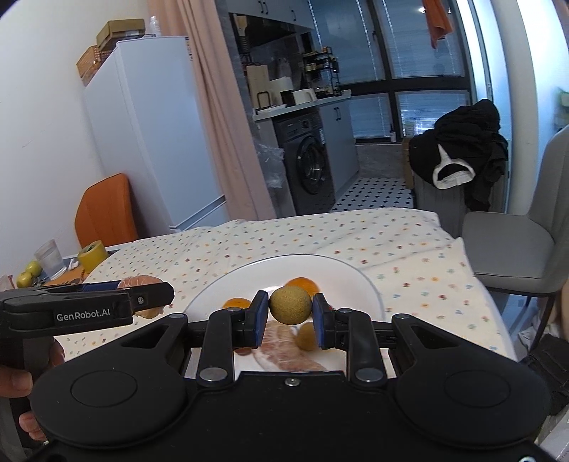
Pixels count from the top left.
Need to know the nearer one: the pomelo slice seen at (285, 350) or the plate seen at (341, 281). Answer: The pomelo slice.
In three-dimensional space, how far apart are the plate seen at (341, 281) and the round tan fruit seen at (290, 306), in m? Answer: 0.15 meters.
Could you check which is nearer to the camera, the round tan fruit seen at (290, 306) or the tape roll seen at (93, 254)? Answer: The round tan fruit.
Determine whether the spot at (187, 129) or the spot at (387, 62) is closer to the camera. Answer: The spot at (187, 129).
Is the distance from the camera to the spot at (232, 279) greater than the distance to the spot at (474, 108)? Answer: Nope.
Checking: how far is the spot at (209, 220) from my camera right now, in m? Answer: 1.20 meters.
